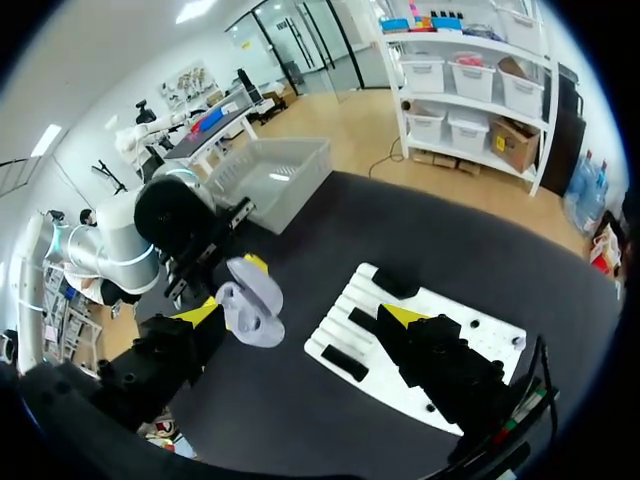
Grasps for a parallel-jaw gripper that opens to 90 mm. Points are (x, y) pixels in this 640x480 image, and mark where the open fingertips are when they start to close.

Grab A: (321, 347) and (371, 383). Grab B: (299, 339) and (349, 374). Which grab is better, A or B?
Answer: A

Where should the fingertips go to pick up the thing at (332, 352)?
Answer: [[337, 376], [356, 350]]

